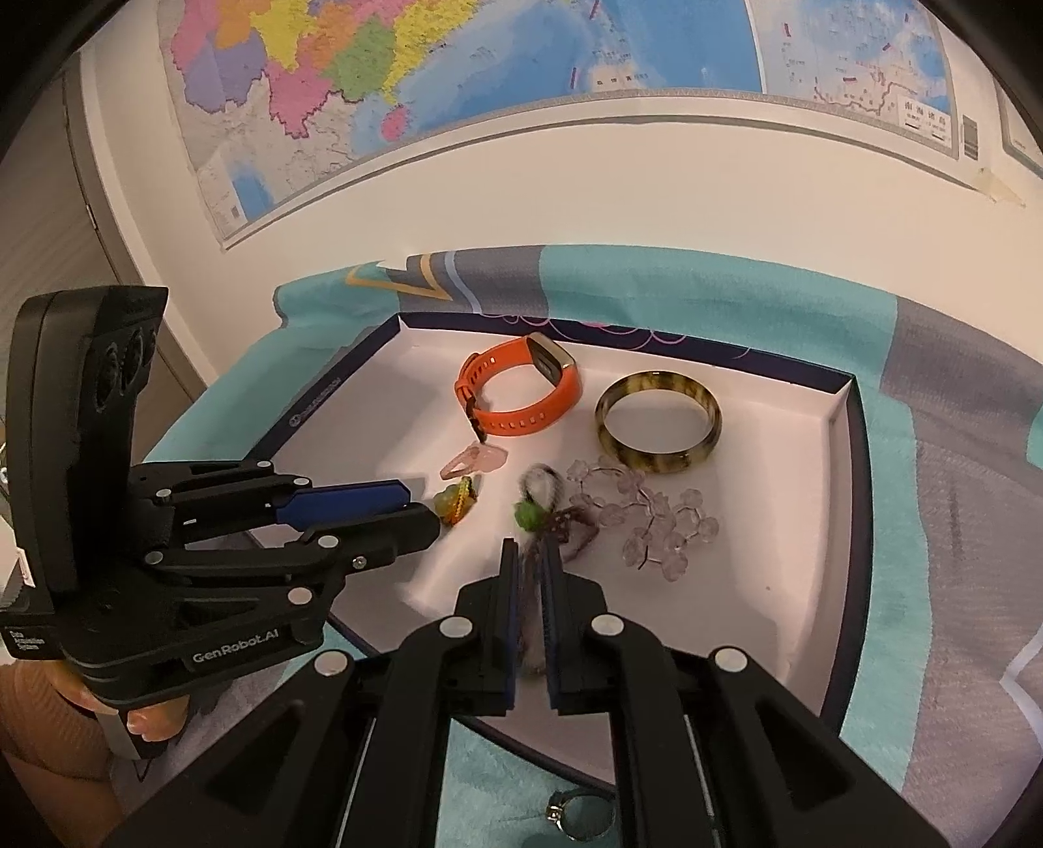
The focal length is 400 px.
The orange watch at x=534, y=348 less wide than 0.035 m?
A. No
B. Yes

A

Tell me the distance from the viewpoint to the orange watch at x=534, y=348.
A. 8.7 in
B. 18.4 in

A

